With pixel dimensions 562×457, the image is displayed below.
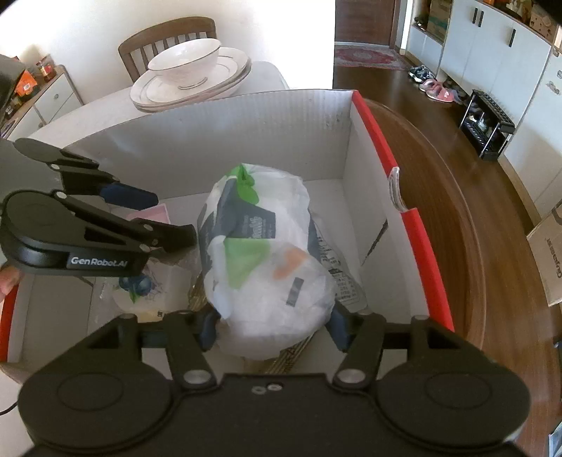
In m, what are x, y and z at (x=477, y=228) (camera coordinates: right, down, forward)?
(1.022, -0.061, 1.038)

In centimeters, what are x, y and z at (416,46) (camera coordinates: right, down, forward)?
(139.9, -192.2, 178.1)

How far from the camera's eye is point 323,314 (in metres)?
0.112

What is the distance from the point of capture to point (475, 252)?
7.13 inches

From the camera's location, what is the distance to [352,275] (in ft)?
0.705

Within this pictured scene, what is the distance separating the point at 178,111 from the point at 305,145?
114 millimetres

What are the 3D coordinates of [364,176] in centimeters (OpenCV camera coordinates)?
(6.6, -4.7, 18.3)

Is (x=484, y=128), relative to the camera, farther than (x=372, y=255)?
Yes

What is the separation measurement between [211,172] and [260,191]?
0.429 feet

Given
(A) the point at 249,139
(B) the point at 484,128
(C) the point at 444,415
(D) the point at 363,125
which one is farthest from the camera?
(B) the point at 484,128

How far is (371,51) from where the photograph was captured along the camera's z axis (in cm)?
202.6

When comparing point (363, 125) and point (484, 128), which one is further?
point (484, 128)

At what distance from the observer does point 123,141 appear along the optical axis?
0.197m

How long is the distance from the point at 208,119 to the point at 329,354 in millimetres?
211

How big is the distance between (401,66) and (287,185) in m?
2.648

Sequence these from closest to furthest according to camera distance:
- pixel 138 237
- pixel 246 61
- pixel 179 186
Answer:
1. pixel 138 237
2. pixel 179 186
3. pixel 246 61

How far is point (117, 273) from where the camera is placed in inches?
4.73

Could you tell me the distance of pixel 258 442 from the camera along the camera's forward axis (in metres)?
0.037

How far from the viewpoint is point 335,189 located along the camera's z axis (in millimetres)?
256

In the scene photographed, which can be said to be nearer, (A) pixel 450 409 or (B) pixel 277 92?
(A) pixel 450 409

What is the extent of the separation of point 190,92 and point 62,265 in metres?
0.343

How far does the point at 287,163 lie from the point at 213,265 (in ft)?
0.527

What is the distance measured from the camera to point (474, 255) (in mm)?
180
